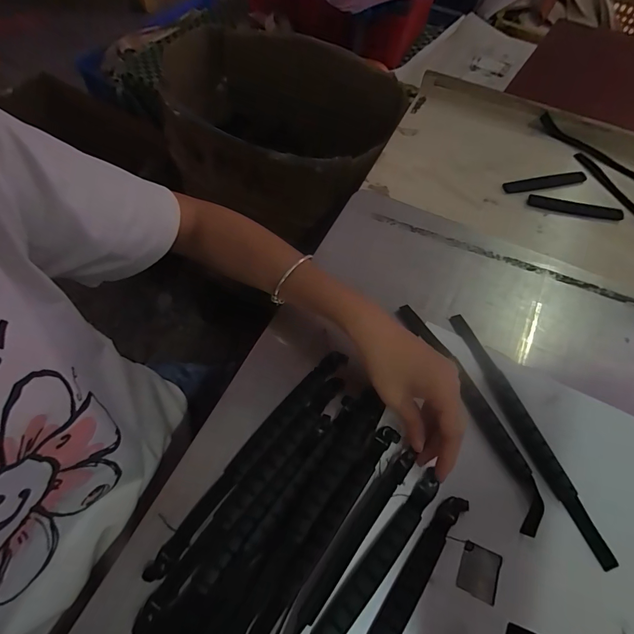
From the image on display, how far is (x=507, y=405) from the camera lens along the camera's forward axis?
1.159ft

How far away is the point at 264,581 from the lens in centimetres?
28.1

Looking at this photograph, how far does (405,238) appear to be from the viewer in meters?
0.46

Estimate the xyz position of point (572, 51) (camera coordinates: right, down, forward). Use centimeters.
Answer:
(53.1, -55.3, 79.7)

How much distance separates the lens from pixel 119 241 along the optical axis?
299 mm

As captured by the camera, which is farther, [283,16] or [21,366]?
[283,16]

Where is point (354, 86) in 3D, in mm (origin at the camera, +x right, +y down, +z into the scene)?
(65, -399, 664)

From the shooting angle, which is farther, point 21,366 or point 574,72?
point 574,72

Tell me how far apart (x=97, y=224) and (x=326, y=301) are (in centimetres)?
18.3

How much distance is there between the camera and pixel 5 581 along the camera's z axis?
27.6 centimetres

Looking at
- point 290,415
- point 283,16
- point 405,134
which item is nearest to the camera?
point 290,415

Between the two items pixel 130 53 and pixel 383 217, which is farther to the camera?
pixel 130 53

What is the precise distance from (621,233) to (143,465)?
23.82 inches

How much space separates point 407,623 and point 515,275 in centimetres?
35.0

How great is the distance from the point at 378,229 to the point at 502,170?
0.662ft

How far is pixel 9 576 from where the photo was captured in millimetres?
277

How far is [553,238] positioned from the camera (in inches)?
18.34

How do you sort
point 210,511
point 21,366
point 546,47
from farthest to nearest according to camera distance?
point 546,47 > point 210,511 > point 21,366

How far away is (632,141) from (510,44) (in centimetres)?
86.0

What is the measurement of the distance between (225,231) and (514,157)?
40.9 cm

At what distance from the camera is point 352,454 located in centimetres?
32.3

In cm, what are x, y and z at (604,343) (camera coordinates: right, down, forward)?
(29.7, 2.8, 39.6)

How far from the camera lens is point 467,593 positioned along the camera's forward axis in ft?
0.94
